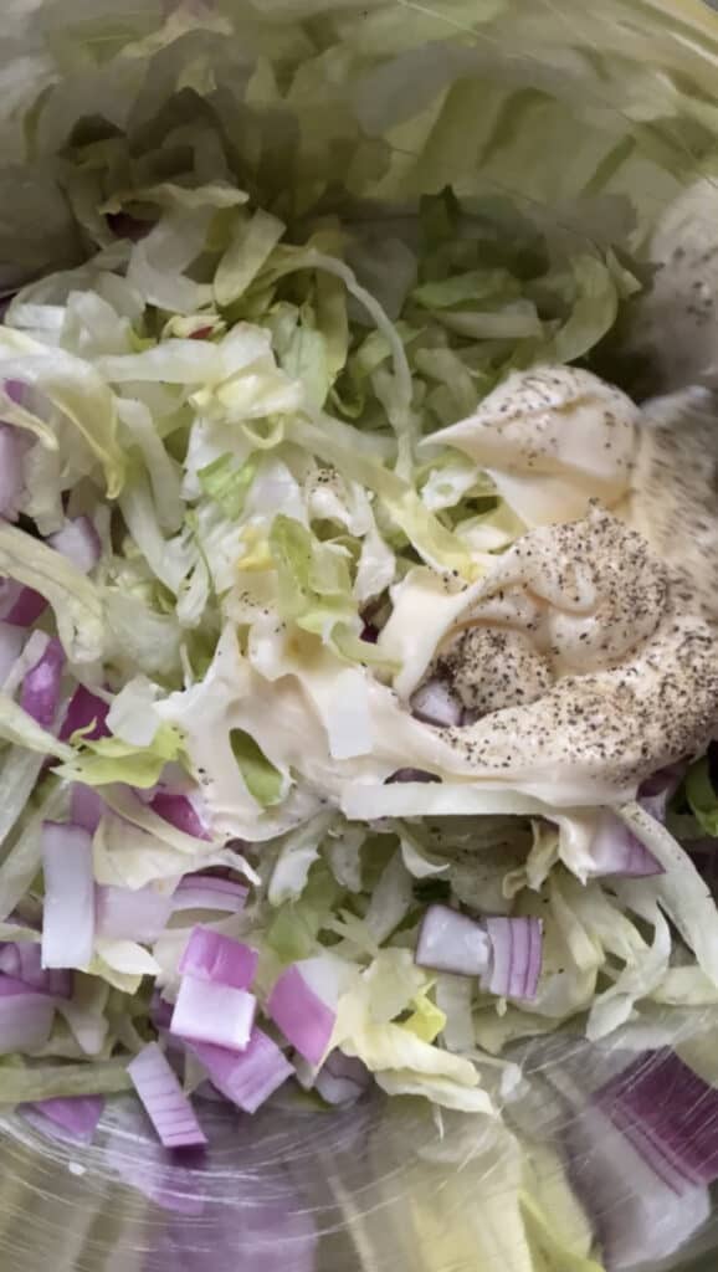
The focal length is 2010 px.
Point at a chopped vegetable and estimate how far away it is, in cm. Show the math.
Location: (164, 1101)
Endpoints: (140, 1052), (190, 1148)
Span in the image = sqrt((190 - 140)^2 + (1148 - 1052)^2) = 108 px
Real span ≈ 1.5 cm
Distance = focal length * real span / span in the image = 2010 * 1.5 / 108 = 27.9 cm
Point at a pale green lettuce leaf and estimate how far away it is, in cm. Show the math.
Location: (123, 759)
Endpoints: (56, 773), (183, 748)
Span in the image = sqrt((183 - 56)^2 + (773 - 748)^2) = 129 px
Real span ≈ 1.7 cm
Distance = focal length * real span / span in the image = 2010 * 1.7 / 129 = 26.5 cm
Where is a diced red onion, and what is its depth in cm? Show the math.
Location: (67, 896)
Endpoints: (66, 824), (68, 965)
Span in the image = sqrt((68 - 66)^2 + (965 - 824)^2) = 141 px
Real span ≈ 1.9 cm
Distance = focal length * real span / span in the image = 2010 * 1.9 / 141 = 27.1 cm
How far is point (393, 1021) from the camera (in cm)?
27.8
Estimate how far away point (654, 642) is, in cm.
27.0
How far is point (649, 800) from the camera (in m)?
0.28
